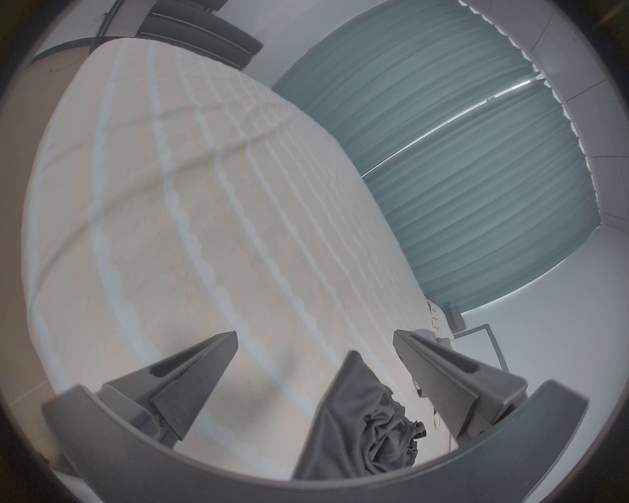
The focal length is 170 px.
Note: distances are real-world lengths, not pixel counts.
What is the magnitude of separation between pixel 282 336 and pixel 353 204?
0.562m

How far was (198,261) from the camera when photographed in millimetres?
136

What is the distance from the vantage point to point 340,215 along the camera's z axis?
0.453 metres

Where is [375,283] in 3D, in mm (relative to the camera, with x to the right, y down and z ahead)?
(168, 88, 446)

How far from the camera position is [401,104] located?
42.71 inches

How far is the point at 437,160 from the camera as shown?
1127 millimetres

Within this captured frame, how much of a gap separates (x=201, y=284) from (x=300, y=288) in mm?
126

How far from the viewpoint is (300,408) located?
14.0 cm

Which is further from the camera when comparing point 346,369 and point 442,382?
point 346,369

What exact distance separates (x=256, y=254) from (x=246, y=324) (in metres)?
0.079

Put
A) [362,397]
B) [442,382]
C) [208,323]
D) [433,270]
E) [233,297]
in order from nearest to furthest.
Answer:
1. [442,382]
2. [208,323]
3. [233,297]
4. [362,397]
5. [433,270]

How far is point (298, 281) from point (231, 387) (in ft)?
0.481

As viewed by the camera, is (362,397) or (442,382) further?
(362,397)

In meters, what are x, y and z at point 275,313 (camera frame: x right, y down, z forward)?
(-0.043, 0.068, 0.178)

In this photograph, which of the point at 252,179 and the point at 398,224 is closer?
the point at 252,179

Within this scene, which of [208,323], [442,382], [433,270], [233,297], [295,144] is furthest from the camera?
[433,270]

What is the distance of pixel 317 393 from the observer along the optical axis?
164 millimetres

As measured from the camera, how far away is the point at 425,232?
4.455ft

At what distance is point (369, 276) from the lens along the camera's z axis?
433 mm

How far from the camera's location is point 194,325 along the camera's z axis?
0.367 feet

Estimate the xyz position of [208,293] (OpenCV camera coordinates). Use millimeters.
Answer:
(-92, 37, 133)

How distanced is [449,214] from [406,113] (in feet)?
3.145
